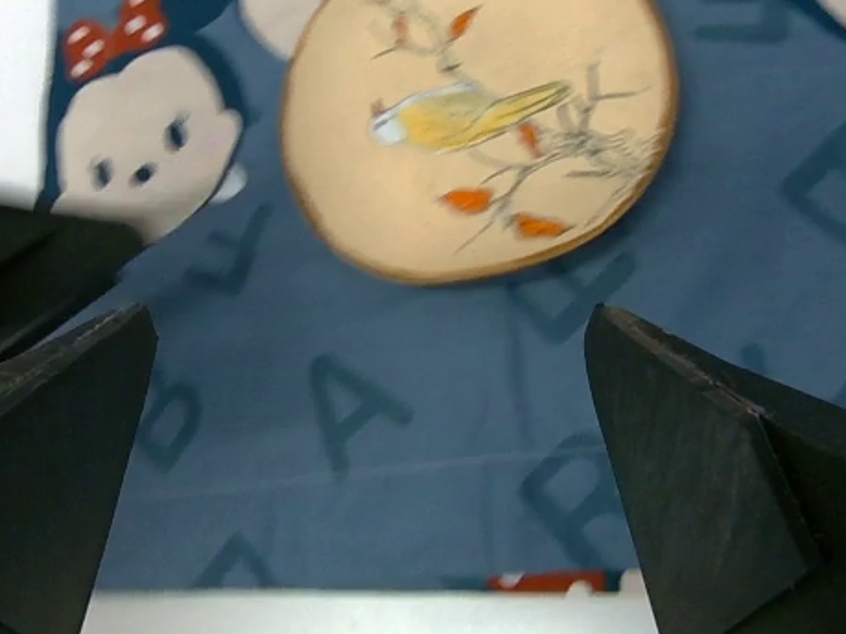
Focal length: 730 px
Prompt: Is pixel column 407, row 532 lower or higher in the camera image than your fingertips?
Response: Lower.

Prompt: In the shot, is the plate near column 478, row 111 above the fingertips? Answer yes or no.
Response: Yes.

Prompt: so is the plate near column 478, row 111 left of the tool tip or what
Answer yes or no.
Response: No.

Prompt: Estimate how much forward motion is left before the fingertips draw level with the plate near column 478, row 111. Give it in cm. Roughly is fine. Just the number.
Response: 21

